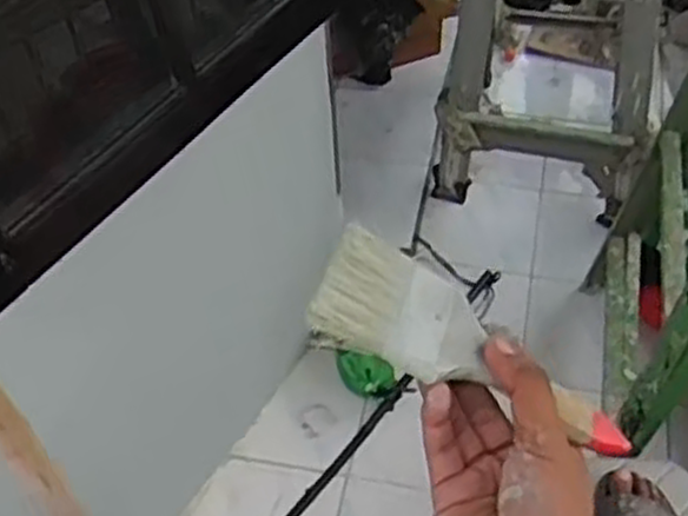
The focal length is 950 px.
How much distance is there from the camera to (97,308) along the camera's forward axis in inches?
68.08

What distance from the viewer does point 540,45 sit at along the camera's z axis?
2.80m

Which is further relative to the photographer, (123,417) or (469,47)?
(469,47)

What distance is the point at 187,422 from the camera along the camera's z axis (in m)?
1.83

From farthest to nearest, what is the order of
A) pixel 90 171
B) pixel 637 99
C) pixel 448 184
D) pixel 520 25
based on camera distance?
pixel 520 25, pixel 448 184, pixel 637 99, pixel 90 171

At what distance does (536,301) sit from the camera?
211.8cm

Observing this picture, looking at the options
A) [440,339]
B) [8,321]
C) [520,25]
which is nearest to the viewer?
[440,339]

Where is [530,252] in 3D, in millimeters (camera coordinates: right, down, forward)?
(433, -12, 2196)

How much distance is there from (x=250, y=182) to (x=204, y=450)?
0.53m

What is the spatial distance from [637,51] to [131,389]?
4.031 feet

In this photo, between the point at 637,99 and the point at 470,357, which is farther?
the point at 637,99

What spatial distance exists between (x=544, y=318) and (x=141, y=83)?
1.30 meters

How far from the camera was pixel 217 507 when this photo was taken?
1742 mm

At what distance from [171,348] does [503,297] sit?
760mm

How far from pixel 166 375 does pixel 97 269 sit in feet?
0.82

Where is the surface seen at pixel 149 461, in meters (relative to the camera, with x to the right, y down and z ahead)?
(-0.371, 0.387, 1.807)

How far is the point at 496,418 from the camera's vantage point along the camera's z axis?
19.09 inches

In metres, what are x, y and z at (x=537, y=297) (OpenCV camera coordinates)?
(0.434, 0.089, 2.122)

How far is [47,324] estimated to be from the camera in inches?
65.96

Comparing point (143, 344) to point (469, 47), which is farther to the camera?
point (469, 47)

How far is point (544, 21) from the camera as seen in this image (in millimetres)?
2747

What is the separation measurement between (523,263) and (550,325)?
0.548 ft

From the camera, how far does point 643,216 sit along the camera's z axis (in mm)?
1917
